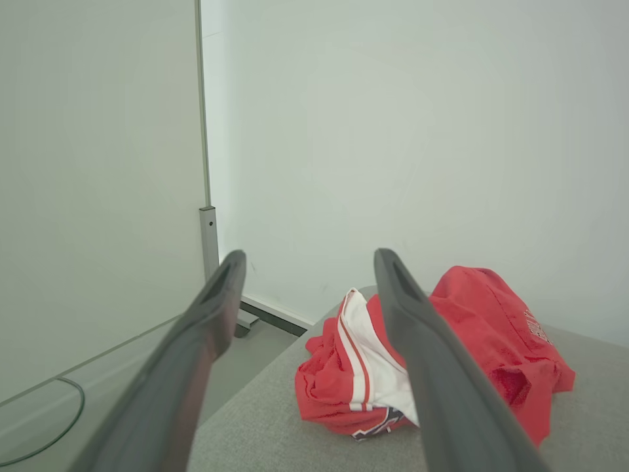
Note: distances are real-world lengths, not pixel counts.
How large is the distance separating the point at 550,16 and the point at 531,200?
0.30 m

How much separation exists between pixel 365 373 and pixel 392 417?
42 mm

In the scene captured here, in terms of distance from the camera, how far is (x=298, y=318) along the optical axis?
93.7 cm

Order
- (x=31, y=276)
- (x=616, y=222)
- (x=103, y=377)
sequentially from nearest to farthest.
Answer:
1. (x=616, y=222)
2. (x=31, y=276)
3. (x=103, y=377)

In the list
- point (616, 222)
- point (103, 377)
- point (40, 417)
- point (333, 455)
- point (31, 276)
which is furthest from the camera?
point (103, 377)

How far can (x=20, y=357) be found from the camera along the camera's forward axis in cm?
58.8

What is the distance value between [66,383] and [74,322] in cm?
18.1

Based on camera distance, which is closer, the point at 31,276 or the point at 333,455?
the point at 333,455

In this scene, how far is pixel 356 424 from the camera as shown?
0.25m

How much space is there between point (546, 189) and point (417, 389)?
63.6 centimetres

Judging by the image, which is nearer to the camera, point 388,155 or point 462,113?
point 462,113

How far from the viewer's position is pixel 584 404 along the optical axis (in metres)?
0.30

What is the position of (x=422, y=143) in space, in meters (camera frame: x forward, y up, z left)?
(0.655, 0.190, -0.222)

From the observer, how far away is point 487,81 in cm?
57.6

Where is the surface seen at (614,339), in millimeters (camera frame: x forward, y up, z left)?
(545, -187, -541)

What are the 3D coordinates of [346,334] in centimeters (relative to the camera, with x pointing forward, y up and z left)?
(32.5, -10.3, -3.4)

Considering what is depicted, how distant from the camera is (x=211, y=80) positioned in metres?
0.88

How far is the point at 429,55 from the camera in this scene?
616mm

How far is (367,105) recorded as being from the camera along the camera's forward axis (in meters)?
0.70

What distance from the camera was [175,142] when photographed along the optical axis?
0.80 metres

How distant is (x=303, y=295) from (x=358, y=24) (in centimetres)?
67.2

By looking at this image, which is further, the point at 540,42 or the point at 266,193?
the point at 266,193

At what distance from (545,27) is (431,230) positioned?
39.1cm
